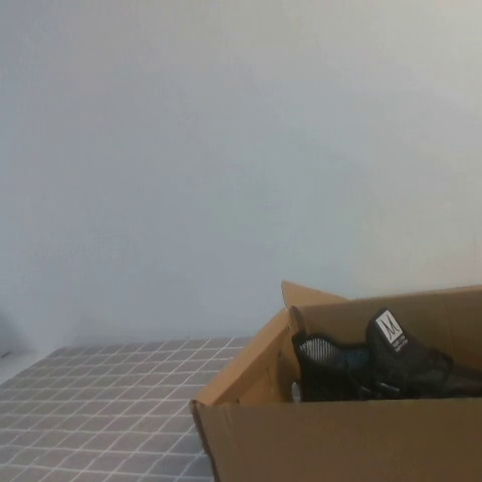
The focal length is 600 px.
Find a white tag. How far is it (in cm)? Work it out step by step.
Position in the image: (387, 321)
Endpoints: (381, 314), (397, 338)
Size in pixels = sqrt((397 - 381)**2 + (338 - 314)**2) = 29 px
Real size ~ 3.0 cm
Depth = focal length * real size / size in pixels = 600 * 3.0 / 29 = 62.1 cm
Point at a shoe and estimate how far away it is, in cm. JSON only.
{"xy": [407, 369], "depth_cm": 59.5}
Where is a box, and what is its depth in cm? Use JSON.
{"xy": [264, 437], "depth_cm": 50.4}
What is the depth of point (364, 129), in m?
0.79
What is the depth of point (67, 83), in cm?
93.9
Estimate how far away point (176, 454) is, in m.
0.66
